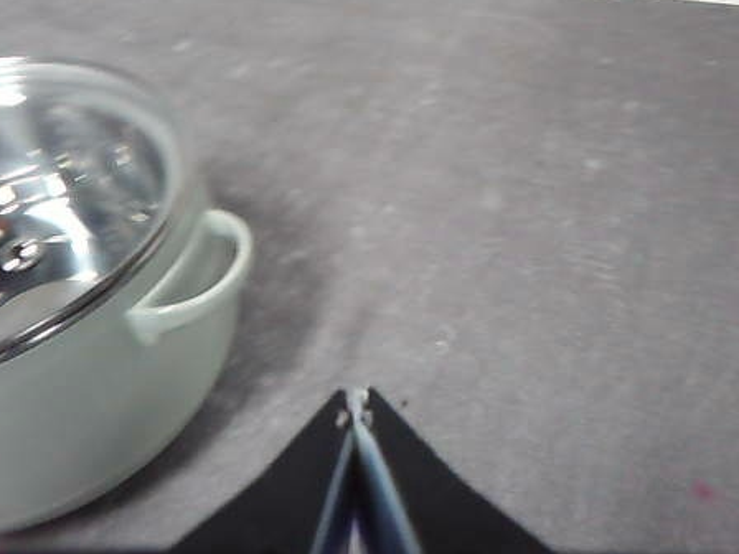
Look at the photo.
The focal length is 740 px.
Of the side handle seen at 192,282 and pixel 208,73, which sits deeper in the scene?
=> Probably pixel 208,73.
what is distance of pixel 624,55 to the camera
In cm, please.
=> About 65.8 centimeters from the camera.
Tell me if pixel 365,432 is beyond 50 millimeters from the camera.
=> Yes
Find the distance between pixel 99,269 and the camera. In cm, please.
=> 48.3 centimeters.
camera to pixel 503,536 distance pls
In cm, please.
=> Roughly 8.4 centimeters.
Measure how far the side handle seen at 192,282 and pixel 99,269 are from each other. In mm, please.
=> Best guess: 161 millimeters.
